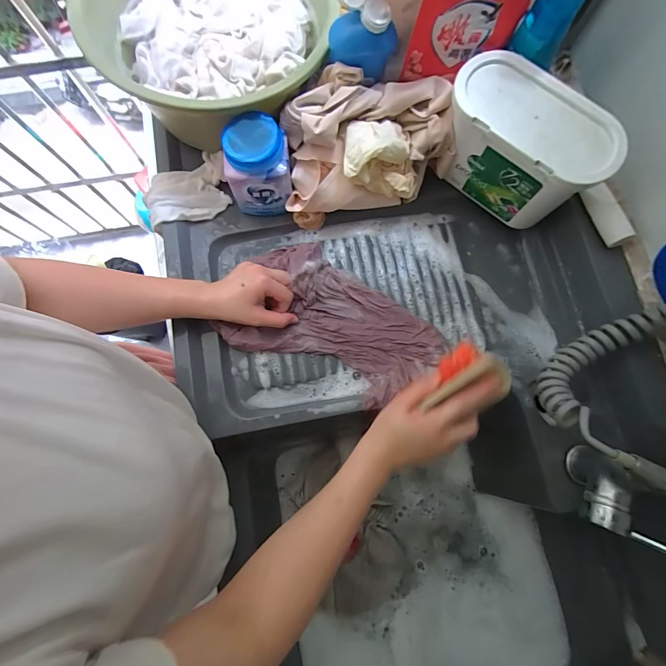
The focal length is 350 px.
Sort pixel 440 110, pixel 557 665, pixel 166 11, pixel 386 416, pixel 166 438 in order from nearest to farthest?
pixel 166 438
pixel 386 416
pixel 440 110
pixel 166 11
pixel 557 665

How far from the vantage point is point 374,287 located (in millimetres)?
542

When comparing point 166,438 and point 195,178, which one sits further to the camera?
point 195,178

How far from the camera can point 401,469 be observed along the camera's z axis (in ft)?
2.228

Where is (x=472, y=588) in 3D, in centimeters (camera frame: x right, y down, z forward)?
(25.3, 46.3, 63.3)

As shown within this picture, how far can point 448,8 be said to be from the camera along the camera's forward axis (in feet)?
1.276

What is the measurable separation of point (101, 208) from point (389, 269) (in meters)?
1.459

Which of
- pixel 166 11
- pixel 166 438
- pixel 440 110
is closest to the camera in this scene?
pixel 166 438

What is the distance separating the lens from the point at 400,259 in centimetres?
55.3

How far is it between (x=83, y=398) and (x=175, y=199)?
0.372 meters

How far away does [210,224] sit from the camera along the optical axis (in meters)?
0.546

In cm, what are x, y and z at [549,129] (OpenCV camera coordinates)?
(26.0, -24.4, 41.8)

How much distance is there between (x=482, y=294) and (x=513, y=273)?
0.065 metres

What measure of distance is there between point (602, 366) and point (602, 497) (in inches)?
7.11

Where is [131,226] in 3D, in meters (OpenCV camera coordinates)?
(-0.866, -0.459, 1.501)

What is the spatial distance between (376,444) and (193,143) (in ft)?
1.734

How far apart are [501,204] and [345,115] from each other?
255mm

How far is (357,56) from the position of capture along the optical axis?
1.456 ft

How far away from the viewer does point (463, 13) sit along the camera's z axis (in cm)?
39.3

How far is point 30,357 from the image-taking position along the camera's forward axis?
0.258 meters

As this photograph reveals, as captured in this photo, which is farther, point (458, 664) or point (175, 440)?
point (458, 664)

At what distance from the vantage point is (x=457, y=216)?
1.873 ft

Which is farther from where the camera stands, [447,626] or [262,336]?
[447,626]
